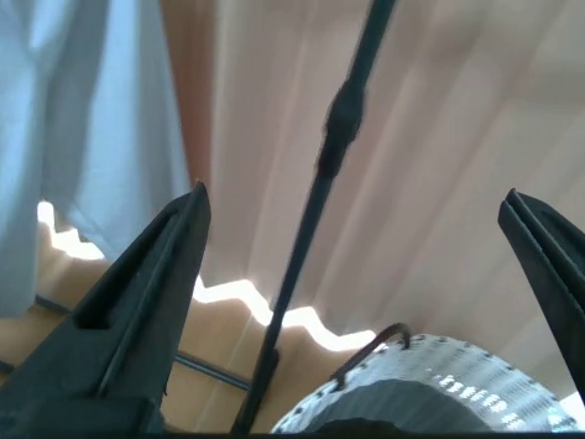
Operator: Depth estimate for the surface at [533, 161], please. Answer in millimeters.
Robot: ~675 mm.
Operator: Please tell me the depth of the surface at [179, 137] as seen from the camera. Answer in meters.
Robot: ~0.711 m.
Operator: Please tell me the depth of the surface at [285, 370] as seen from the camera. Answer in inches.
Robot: ~39.9 in.
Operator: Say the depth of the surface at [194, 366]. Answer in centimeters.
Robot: ~92.9 cm.
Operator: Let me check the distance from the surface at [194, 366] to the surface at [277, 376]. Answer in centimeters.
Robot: ~20.6 cm.
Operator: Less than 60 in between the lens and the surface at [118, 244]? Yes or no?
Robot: Yes.
